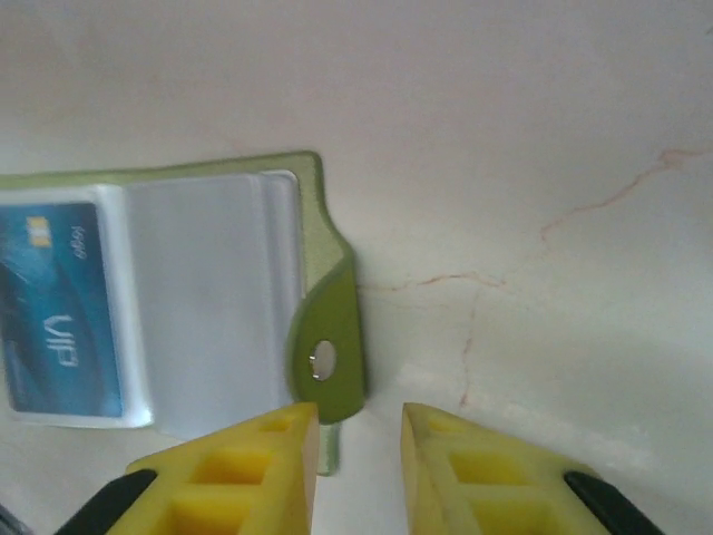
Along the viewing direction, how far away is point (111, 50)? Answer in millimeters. About 163 mm from the camera.
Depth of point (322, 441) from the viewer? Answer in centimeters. The depth is 14.4 cm.
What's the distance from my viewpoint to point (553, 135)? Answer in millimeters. It's roughly 98 mm from the lens.
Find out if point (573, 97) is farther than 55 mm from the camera yes
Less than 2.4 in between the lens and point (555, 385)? no
